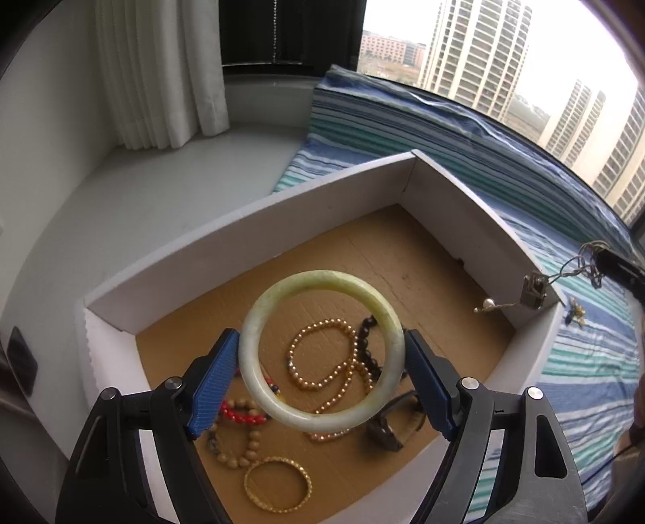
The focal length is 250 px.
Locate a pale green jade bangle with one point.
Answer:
[277, 319]

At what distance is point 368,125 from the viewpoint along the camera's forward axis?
1.405 feet

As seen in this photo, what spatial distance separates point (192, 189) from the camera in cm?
37.8

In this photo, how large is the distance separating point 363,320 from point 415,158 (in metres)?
0.23

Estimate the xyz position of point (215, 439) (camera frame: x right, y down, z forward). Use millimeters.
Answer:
(-103, 175, 186)

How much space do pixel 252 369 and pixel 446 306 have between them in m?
0.26

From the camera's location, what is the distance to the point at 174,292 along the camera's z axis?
22.6 cm

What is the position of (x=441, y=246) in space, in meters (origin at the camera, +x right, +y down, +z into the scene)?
(0.180, -0.027, 0.328)

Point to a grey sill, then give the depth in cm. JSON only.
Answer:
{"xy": [140, 194], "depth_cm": 36.4}

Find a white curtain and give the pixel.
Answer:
(161, 73)

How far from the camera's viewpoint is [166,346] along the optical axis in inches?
9.04

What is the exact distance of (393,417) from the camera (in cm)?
21.2

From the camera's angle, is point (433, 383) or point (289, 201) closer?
point (433, 383)

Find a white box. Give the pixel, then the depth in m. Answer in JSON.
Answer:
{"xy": [241, 226], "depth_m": 0.222}

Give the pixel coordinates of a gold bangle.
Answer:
(277, 484)

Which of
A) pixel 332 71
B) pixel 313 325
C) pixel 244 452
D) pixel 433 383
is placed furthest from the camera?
pixel 332 71

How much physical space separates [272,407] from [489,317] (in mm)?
306

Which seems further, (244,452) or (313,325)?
(313,325)

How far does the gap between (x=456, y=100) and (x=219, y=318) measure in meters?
0.70

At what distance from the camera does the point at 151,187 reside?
0.38m

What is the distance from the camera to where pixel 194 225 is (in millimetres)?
333

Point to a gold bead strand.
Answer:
(323,363)

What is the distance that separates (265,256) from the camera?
28.2 cm
